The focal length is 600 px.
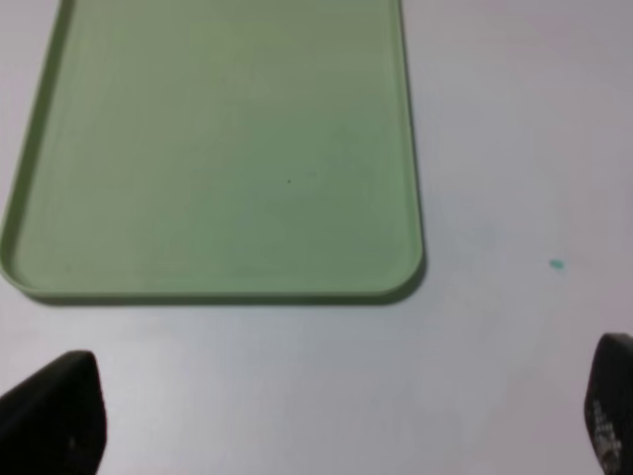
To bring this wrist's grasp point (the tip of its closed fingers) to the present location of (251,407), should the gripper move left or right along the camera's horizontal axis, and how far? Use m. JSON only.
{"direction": "left", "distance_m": 0.041}

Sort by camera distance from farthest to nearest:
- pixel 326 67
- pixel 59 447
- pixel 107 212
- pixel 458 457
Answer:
pixel 326 67
pixel 107 212
pixel 458 457
pixel 59 447

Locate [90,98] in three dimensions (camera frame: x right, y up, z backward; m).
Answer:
(-0.161, 0.100, -0.421)

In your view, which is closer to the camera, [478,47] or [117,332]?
[117,332]

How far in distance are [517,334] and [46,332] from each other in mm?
272

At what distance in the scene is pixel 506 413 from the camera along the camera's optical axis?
1.095 feet

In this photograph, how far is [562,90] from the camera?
1.457 feet

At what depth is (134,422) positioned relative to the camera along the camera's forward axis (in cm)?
32.3

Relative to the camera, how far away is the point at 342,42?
17.94 inches

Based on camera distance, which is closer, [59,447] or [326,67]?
[59,447]

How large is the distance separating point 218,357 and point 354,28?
0.273 meters

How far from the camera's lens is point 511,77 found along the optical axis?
1.471 ft

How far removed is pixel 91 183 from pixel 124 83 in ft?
0.278

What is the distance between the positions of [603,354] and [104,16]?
1.476ft

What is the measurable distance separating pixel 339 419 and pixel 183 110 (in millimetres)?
235

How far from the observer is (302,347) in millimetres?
345

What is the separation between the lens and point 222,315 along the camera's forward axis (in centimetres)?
35.2

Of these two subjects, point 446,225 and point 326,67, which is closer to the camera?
point 446,225

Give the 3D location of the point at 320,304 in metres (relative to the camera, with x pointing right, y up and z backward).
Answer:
(0.000, -0.037, -0.358)

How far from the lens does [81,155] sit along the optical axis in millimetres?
399

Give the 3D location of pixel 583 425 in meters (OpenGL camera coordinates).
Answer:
(0.144, -0.101, -0.333)

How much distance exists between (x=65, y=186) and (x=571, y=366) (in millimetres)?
328

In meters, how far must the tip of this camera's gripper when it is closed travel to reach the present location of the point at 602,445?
0.052

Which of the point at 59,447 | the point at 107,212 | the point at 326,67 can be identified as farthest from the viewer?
the point at 326,67

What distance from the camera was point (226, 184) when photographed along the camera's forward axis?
39.4cm

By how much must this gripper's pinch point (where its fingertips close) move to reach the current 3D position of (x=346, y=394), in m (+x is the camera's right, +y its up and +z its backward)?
(0.011, -0.055, -0.210)

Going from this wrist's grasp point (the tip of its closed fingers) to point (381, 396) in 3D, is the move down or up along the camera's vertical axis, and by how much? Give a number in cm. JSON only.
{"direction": "down", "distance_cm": 5.6}
